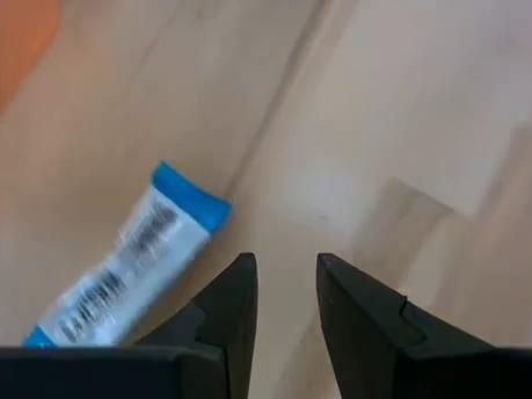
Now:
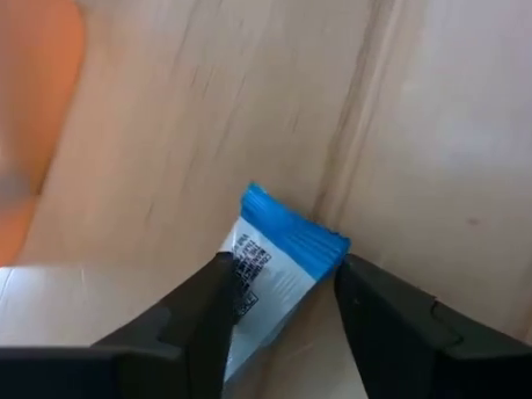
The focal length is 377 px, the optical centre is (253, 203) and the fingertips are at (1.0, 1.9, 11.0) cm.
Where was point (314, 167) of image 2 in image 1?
[231, 159]
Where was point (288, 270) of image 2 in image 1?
[187, 225]
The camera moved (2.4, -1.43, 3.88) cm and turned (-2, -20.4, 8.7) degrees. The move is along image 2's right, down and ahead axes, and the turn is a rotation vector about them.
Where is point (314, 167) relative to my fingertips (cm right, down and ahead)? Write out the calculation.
Same point in image 1: (231, 159)
Lens distortion: small
With the camera's turn undone = (231, 159) rotated by (2, 20.4, -8.7) degrees = (360, 137)
Disparity in x = 360 - 314 = 46 px
Pixels from centre = 360 - 253 = 107 px
Depth = (focal length * move right - pixels from centre * move ahead) / disparity = (377 * 2.4 - 107 * 3.88) / 46 = (904.8 - 415.16) / 46 = 489.64 / 46 = 10.6 cm
Right of the camera = (x - centre x) * depth / focal length = (314 - 253) * 10.6 / 377 = 1.7 cm
Down from the camera = (y - centre y) * depth / focal length = (167 - 203) * 10.6 / 377 = -1.0 cm
From the fingertips = (right, down, depth) - fingertips = (1.7, -1.0, 10.6) - (1.0, 1.9, 11.0) = (0.7, -2.9, -0.4) cm
Would the fingertips close on that exact spot? no
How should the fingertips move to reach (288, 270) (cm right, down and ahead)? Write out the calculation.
Same point in image 1: (187, 225)
Lens distortion: small
With the camera's turn undone = (187, 225) rotated by (2, 20.4, -8.7) degrees = (325, 211)
Disparity in y = 211 - 270 = -59 px
Pixels from centre = 211 - 203 = 8 px
Depth = (focal length * move down - pixels from centre * move ahead) / disparity = (377 * (-1.43) - 8 * 3.88) / (-59) = (-539.11 - 31.04) / (-59) = -570.15 / (-59) = 9.7 cm
Right of the camera = (x - centre x) * depth / focal length = (288 - 253) * 9.7 / 377 = 0.9 cm
Down from the camera = (y - centre y) * depth / focal length = (270 - 203) * 9.7 / 377 = 1.7 cm
From the fingertips = (right, down, depth) - fingertips = (0.9, 1.7, 9.7) - (1.0, 1.9, 11.0) = (-0.1, -0.2, -1.3) cm
Would the fingertips close on that exact spot? yes
